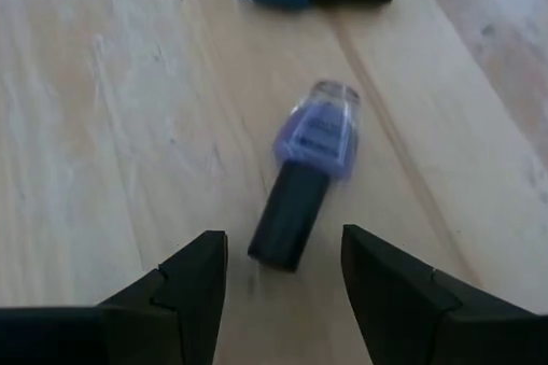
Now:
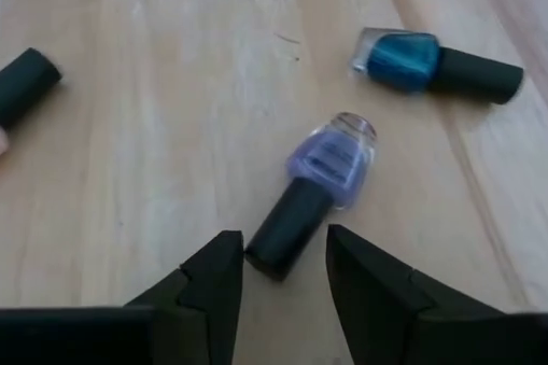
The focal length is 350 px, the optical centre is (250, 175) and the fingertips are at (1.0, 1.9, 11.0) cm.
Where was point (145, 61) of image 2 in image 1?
[23, 29]
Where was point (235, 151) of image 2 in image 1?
[129, 102]
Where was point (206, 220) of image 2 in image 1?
[109, 178]
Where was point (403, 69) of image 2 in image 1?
out of view
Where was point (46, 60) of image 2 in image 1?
out of view
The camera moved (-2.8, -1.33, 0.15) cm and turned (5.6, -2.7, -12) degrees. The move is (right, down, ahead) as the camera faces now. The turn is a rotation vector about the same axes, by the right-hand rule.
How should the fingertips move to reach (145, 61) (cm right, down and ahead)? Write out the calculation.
Same point in image 1: (23, 29)
Lens distortion: small
With the camera's turn undone = (23, 29) rotated by (-5.6, 2.7, 12) degrees = (83, 32)
Shift in x = 83 - 145 = -62 px
Pixels from centre = 83 - 250 = -167 px
Depth = (focal length × move right - pixels from centre × move ahead) / shift = (350 × (-2.8) - (-167) × 0.15) / (-62) = (-980 - (-25.05)) / (-62) = -954.95 / (-62) = 15.4 cm
Right of the camera = (x - centre x) × depth / focal length = (145 - 250) × 15.4 / 350 = -4.6 cm
Down from the camera = (y - centre y) × depth / focal length = (61 - 175) × 15.4 / 350 = -5.0 cm
From the fingertips = (right, down, depth) - fingertips = (-4.6, -5.0, 15.4) - (1.0, 1.9, 11.0) = (-5.6, -6.9, 4.4) cm
Would closing now pinch that exact spot? no
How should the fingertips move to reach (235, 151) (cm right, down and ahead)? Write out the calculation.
Same point in image 1: (129, 102)
Lens distortion: small
With the camera's turn undone = (129, 102) rotated by (-5.6, 2.7, 12) degrees = (163, 117)
Shift in x = 163 - 235 = -72 px
Pixels from centre = 163 - 250 = -87 px
Depth = (focal length × move right - pixels from centre × move ahead) / shift = (350 × (-2.8) - (-87) × 0.15) / (-72) = (-980 - (-13.05)) / (-72) = -966.95 / (-72) = 13.4 cm
Right of the camera = (x - centre x) × depth / focal length = (235 - 250) × 13.4 / 350 = -0.6 cm
Down from the camera = (y - centre y) × depth / focal length = (151 - 175) × 13.4 / 350 = -0.9 cm
From the fingertips = (right, down, depth) - fingertips = (-0.6, -0.9, 13.4) - (1.0, 1.9, 11.0) = (-1.6, -2.8, 2.4) cm
Would closing now pinch that exact spot? no
